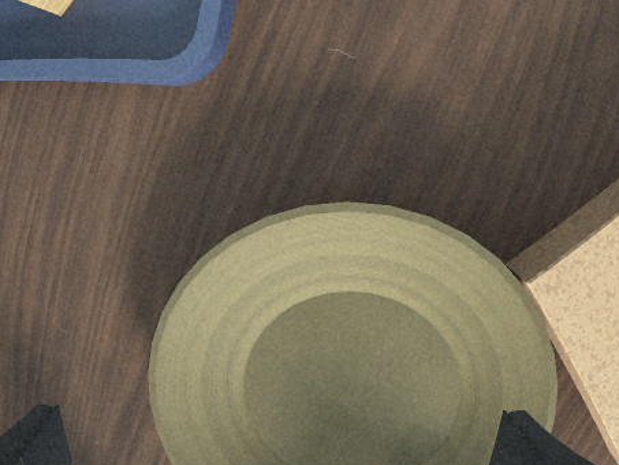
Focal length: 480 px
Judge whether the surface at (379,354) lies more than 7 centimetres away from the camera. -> Yes.
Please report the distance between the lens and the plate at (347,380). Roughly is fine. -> 18 centimetres.
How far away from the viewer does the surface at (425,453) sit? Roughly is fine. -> 18 centimetres.
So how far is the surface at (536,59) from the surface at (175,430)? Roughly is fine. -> 20 centimetres.
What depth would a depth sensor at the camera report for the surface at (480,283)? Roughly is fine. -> 15 centimetres.
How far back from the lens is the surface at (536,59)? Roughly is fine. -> 16 centimetres.
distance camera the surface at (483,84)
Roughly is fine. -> 16 centimetres.
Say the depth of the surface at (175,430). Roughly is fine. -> 18 centimetres.
